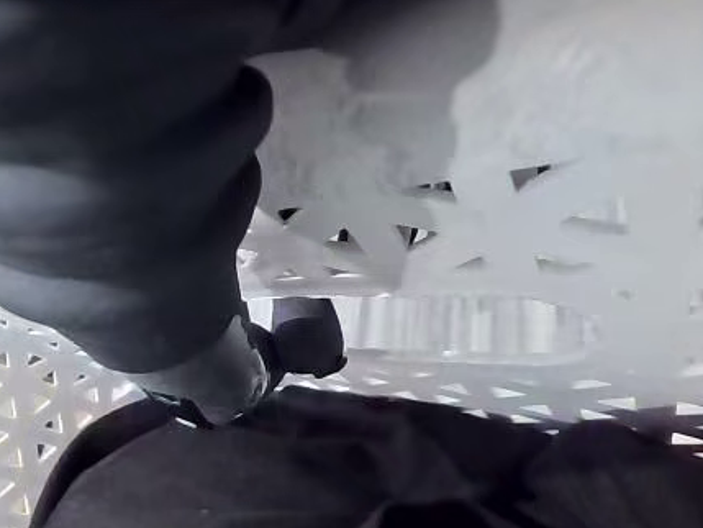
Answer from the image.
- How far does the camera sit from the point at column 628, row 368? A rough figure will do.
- It's roughly 4 inches from the lens.
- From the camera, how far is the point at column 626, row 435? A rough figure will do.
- The point at column 626, row 435 sits about 4 inches away.
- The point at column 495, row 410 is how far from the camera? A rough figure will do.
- Maybe 5 inches.
